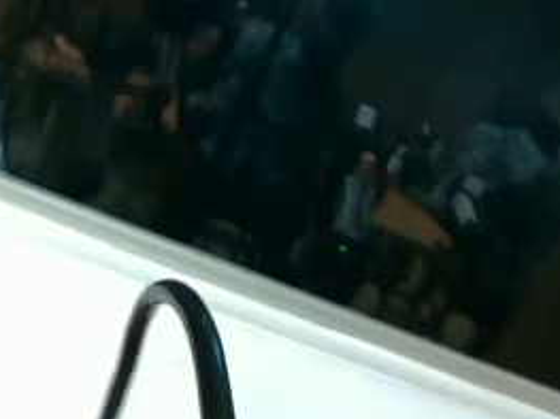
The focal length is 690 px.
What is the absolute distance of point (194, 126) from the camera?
24.84 inches

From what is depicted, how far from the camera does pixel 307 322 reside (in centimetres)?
60.4

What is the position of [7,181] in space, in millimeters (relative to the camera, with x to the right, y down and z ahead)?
(-221, -23, 547)

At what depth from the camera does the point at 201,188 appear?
2.129 ft

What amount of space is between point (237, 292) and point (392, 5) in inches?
11.27

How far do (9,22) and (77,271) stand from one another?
0.730 ft

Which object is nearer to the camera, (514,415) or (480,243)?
(514,415)

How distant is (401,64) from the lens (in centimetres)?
64.4

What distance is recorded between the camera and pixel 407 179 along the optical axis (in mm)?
678

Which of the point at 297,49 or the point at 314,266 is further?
the point at 314,266

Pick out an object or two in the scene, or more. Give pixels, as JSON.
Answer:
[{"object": "black cable", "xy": [213, 362]}]

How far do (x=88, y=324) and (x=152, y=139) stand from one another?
0.580ft

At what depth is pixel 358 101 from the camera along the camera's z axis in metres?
0.648

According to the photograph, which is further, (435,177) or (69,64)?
(435,177)

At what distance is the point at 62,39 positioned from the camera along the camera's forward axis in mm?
593

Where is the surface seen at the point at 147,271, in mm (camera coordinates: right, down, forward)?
(-110, 51, 564)

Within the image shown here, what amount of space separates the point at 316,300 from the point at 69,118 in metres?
0.279

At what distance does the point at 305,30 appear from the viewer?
0.621 meters
